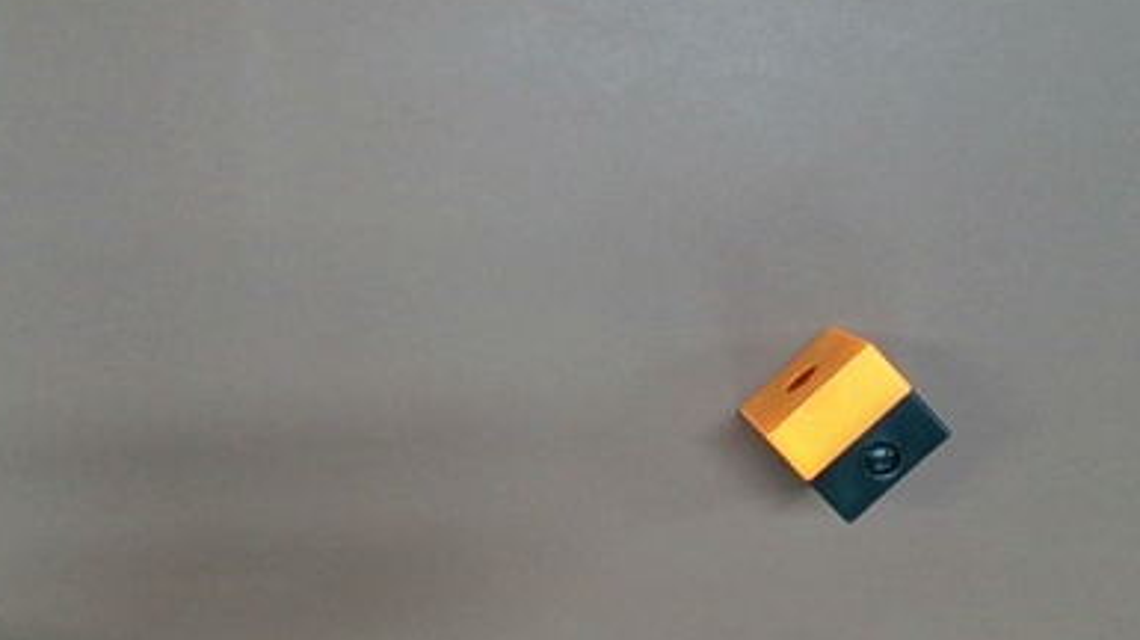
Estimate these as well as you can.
> What's the minimum gripper opening that fits around the block located at (842, 416)? Round it.
My estimate is 3 inches.
> Let me know the depth of the block located at (842, 416). Round it.
Roughly 23 inches.
